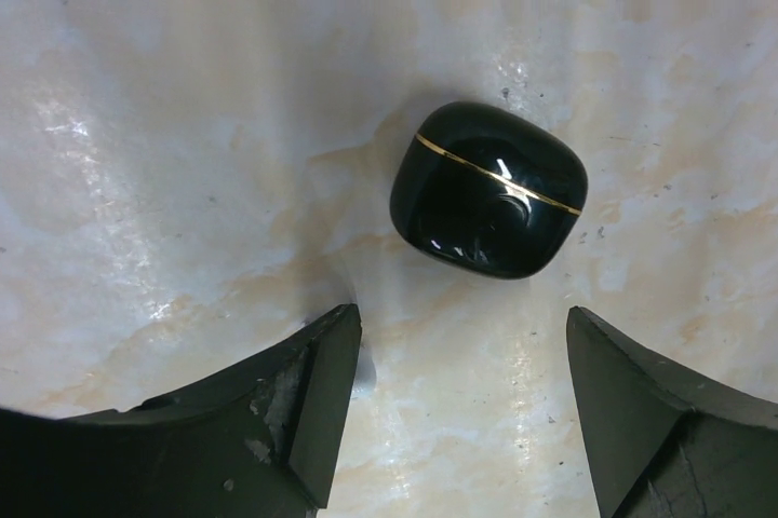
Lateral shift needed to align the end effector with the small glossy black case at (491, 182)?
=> right by 0.3 inches
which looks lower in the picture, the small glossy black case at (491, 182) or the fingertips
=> the fingertips
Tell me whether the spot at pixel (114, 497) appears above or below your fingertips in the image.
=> below
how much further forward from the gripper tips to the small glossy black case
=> 0.4 inches
